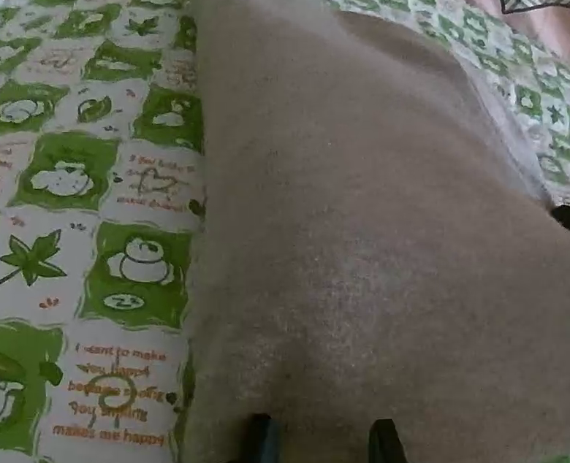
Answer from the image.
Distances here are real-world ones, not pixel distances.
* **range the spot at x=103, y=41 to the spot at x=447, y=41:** 32.5 centimetres
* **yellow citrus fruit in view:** No
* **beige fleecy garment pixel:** x=368, y=232
